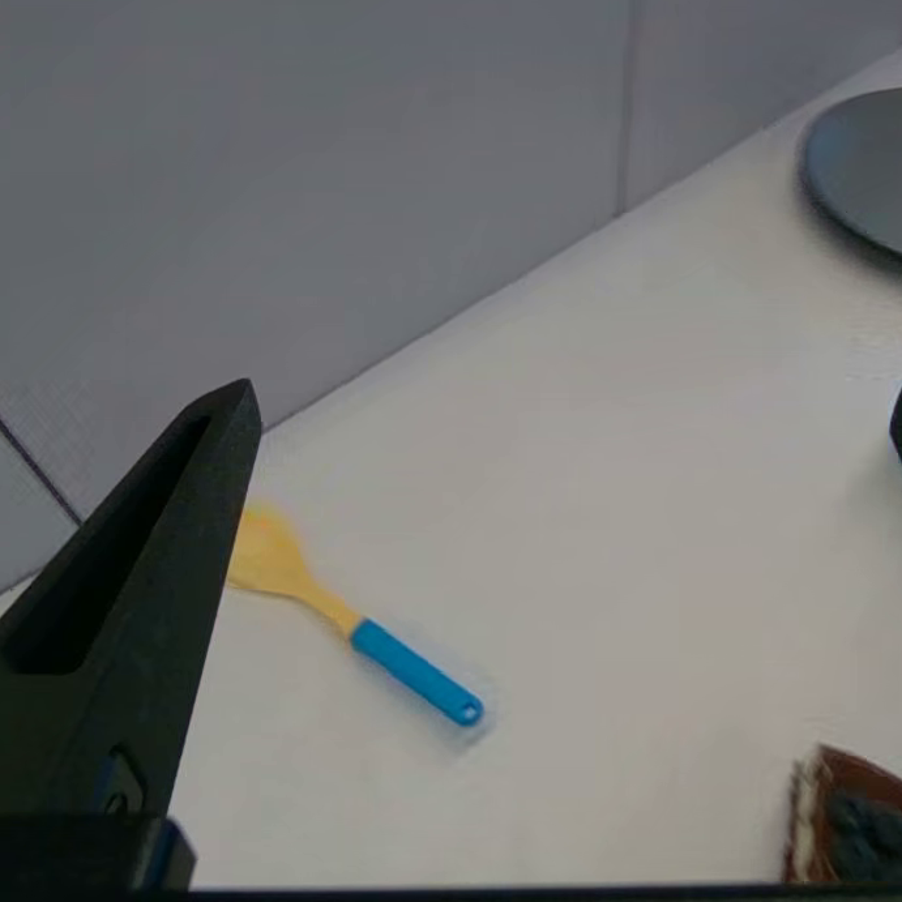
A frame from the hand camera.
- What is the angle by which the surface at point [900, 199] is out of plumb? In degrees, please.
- 88°
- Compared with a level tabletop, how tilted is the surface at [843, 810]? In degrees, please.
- 13°
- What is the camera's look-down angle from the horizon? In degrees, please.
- 52°
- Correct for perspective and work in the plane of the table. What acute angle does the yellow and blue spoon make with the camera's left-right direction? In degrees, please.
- 47°
